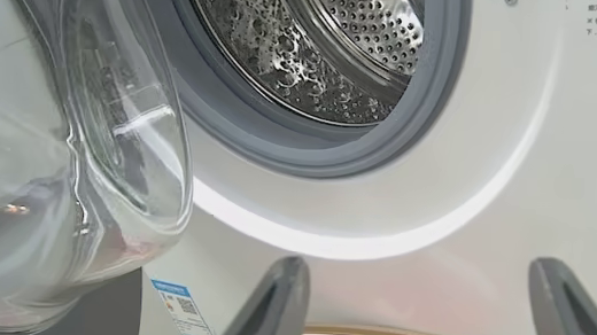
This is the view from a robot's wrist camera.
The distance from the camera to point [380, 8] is 74.3 centimeters.
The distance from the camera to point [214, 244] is 60.2 centimeters.
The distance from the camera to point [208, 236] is 59.7 centimeters.
